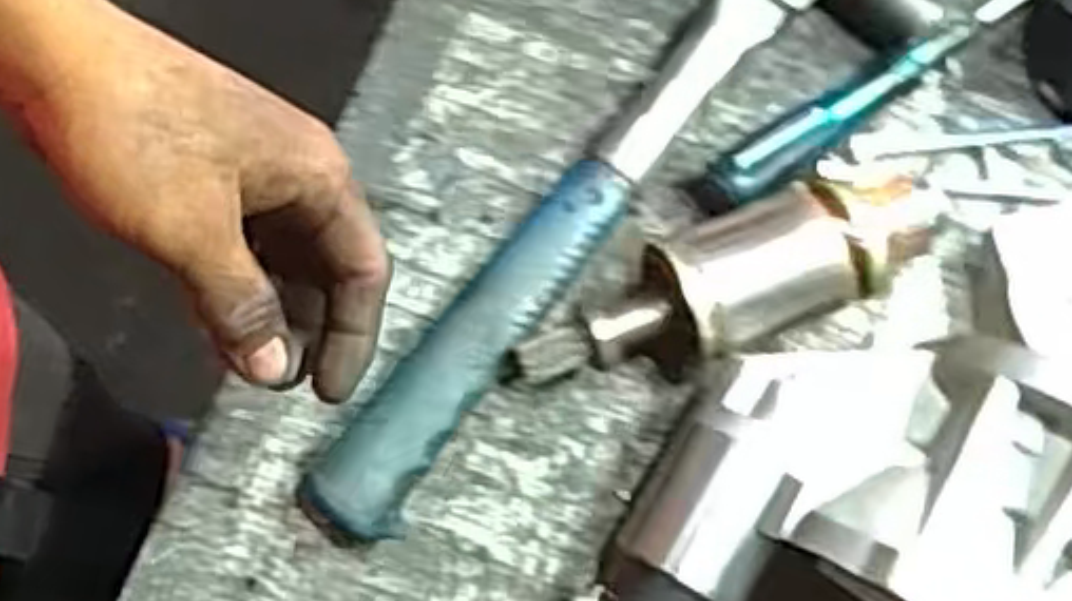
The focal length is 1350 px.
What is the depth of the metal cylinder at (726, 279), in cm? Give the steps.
Opposite edges: (506, 376), (938, 192)
Actual span ≈ 18.6 cm
Span in pixels = sqrt((938 - 506)^2 + (376 - 192)^2) = 470 px
Distance from the camera = focal length * actual span / span in pixels = 1350 * 18.6 / 470 = 53.4 cm
